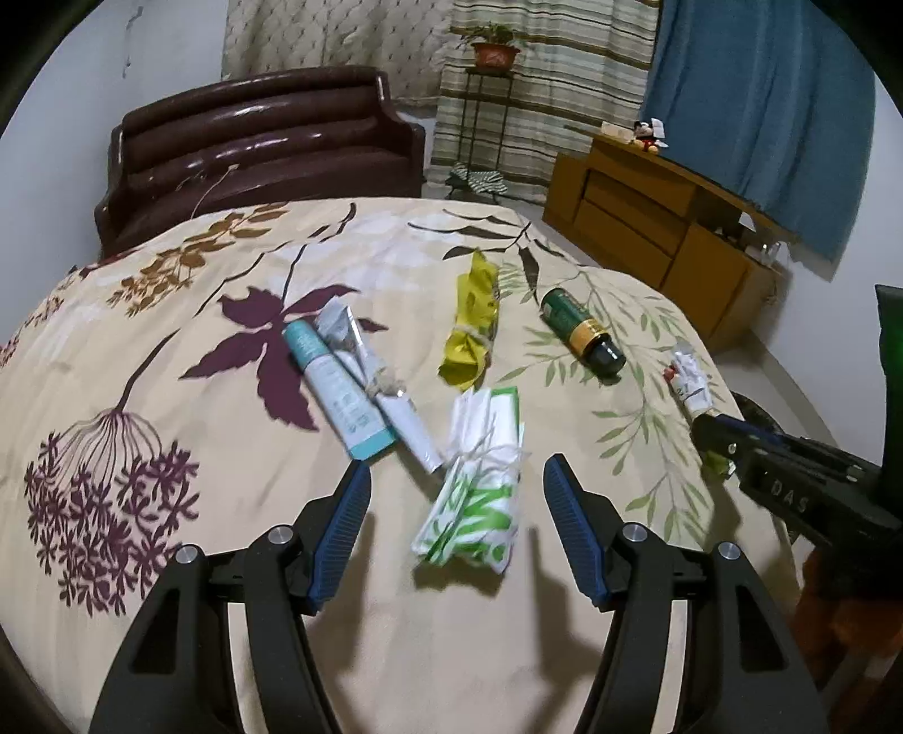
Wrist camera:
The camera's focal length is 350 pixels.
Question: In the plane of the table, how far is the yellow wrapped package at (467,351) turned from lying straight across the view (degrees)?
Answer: 82

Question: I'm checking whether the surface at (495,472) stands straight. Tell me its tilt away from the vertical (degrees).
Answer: 76

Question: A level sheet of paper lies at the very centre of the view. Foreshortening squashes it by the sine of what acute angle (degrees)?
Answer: 45

